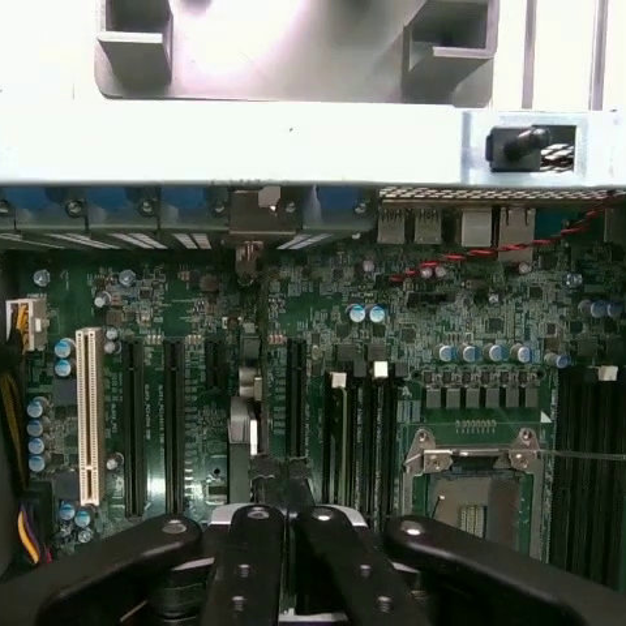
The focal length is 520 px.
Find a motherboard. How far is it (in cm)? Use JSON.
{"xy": [397, 365], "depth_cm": 25.6}
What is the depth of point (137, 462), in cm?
25.8
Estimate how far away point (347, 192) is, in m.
0.14
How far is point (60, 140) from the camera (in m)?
0.10
